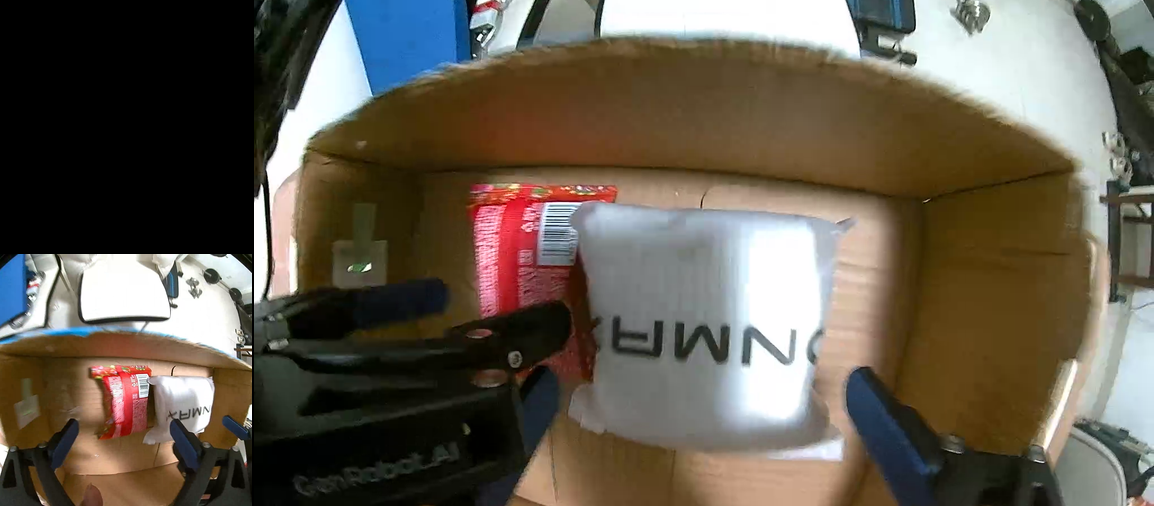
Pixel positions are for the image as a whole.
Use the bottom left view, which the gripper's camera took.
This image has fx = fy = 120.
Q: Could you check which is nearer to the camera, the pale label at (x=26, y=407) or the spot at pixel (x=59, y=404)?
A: The pale label at (x=26, y=407)
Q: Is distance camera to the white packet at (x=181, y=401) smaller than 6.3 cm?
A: No
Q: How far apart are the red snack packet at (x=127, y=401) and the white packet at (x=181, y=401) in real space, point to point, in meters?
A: 0.066 m
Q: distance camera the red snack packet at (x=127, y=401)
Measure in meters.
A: 0.139 m
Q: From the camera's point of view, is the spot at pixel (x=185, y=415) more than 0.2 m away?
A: No
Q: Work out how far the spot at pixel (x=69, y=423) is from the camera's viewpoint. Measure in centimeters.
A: 9.5 cm
